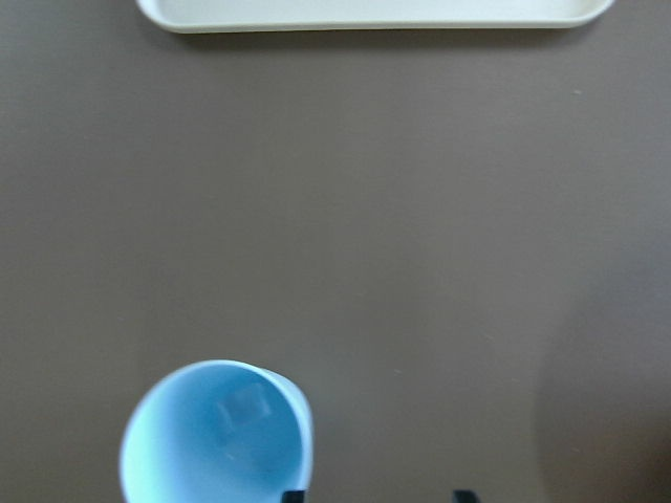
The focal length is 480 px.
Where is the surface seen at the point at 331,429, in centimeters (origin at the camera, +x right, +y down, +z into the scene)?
(-0.3, 10.0, 27.0)

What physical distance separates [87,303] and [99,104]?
5.07 inches

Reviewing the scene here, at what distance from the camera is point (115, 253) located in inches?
11.63

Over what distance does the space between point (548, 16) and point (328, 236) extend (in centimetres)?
19.6

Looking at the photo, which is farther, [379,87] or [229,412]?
[379,87]

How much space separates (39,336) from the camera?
0.289 m

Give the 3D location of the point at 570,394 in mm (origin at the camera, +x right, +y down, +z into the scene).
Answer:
(128, 79, 265)

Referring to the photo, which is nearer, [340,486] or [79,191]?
[340,486]

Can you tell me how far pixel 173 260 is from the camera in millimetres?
292

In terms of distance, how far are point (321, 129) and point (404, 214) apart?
0.074 metres

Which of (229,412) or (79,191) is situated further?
(79,191)

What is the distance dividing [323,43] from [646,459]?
0.305 metres

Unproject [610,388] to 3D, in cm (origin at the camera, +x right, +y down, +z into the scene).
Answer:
(15.0, 7.6, 26.5)

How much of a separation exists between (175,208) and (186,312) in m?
0.065

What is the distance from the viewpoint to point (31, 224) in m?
0.302

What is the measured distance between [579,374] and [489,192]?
114 millimetres

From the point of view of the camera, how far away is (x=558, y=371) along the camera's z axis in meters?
0.268

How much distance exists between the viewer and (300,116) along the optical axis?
0.304 meters

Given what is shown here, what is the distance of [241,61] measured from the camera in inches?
12.31

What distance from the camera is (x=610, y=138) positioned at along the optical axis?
0.289 m

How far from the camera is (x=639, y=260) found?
0.276m
